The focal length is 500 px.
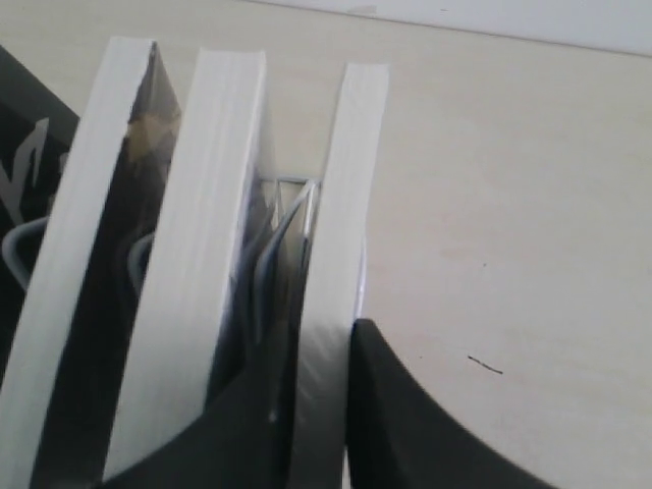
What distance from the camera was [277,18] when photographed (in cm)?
38.1

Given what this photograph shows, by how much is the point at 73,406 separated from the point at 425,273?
239mm

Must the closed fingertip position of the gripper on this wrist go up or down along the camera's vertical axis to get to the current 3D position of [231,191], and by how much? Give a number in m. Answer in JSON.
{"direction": "up", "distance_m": 0.039}

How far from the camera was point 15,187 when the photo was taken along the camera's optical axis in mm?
162

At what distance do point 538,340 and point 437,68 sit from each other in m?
0.198

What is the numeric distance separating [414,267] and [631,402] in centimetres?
14.7

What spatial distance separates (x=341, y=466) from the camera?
9.8 centimetres

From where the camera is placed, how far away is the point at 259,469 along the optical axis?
63 mm

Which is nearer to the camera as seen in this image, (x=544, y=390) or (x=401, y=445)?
(x=401, y=445)

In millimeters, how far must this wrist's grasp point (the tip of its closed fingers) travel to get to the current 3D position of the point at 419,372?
204

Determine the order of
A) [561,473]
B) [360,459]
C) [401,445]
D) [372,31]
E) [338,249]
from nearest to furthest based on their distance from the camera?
[401,445] < [360,459] < [338,249] < [561,473] < [372,31]

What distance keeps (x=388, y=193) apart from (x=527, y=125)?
0.355 feet

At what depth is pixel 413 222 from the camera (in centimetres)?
33.3

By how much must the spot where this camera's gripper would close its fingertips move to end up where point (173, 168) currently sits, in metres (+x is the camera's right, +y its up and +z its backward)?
(-0.035, 0.045, 0.000)

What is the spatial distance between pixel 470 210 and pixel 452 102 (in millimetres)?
81

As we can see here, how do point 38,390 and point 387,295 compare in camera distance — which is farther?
point 387,295

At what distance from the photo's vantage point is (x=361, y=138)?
0.407 ft

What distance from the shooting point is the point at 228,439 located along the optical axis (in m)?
0.070

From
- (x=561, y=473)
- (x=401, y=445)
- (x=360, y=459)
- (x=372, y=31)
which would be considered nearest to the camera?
(x=401, y=445)

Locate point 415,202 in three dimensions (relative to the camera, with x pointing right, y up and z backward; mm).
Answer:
(61, 14, -337)

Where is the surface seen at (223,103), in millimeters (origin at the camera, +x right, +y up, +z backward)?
(-25, 30, -126)

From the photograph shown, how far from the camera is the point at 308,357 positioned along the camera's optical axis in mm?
106

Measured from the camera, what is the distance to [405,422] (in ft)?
0.250

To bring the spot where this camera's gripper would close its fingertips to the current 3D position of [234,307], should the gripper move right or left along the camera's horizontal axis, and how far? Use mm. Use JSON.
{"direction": "left", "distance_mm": 21}

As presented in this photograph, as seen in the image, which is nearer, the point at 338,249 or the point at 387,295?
the point at 338,249

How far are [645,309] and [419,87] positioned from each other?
20.5 centimetres

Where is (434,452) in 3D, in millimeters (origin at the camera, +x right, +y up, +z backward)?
(15, -31, -68)
